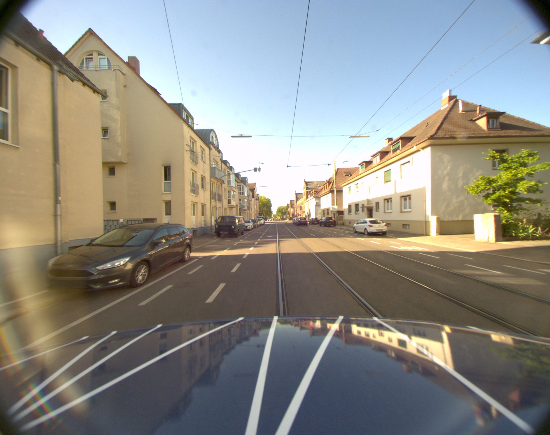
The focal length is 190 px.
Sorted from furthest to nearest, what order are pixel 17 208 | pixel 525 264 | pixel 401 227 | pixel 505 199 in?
pixel 401 227 > pixel 505 199 > pixel 525 264 > pixel 17 208

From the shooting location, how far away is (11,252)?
16.7 feet

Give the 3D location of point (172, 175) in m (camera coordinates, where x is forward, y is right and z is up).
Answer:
(14.58, -7.82, 3.30)

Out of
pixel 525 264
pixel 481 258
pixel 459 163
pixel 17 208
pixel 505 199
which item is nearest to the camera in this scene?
pixel 17 208

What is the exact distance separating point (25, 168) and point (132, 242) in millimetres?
3301

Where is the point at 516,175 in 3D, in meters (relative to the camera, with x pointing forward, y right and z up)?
(9.73, 12.10, 2.24)

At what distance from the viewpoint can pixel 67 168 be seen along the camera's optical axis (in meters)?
7.05

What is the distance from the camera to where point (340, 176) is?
42729mm

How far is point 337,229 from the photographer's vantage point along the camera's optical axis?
2732 cm

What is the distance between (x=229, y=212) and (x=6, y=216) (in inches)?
952

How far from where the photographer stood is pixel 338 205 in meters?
39.9

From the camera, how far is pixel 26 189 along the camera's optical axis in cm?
541

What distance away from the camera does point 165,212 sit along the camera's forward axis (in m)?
15.4

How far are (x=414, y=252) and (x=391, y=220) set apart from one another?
11029 millimetres

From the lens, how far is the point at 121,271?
4.32 m

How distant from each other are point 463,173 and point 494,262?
9.82 m

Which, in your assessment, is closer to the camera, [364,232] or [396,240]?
[396,240]

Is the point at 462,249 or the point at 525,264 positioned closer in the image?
the point at 525,264

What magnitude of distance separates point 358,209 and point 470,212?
43.8ft

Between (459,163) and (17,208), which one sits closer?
(17,208)

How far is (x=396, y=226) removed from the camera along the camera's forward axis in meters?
18.3

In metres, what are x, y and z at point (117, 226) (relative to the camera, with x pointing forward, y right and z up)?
(9.49, -7.80, -0.33)

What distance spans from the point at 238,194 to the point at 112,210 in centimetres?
2253
